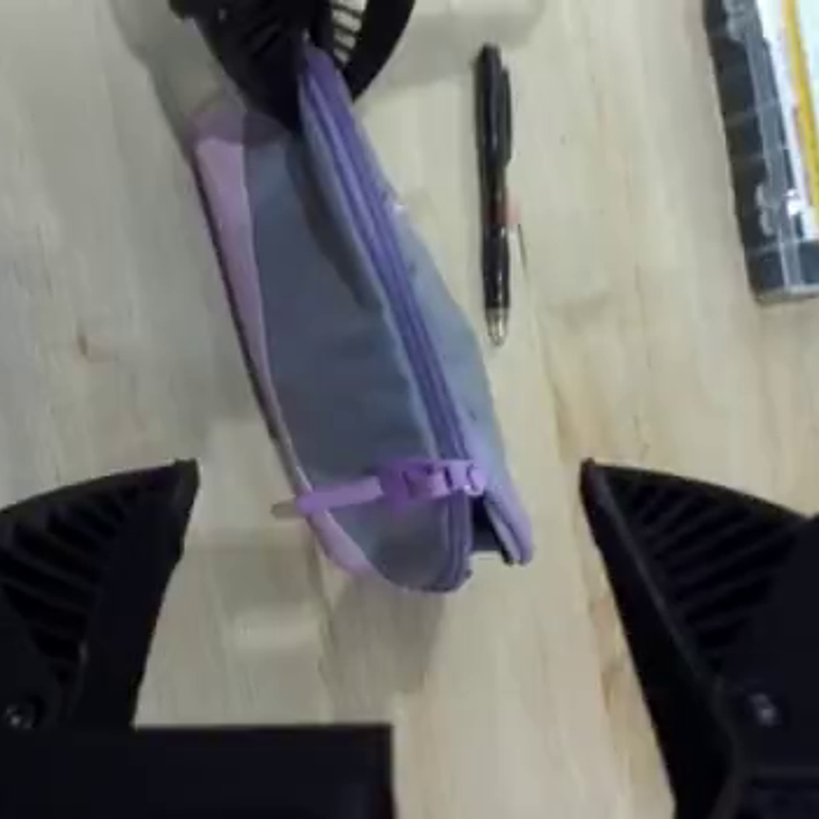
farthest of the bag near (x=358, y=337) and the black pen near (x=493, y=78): black pen
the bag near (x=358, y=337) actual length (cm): 18.0
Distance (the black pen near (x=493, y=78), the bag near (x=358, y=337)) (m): 0.181
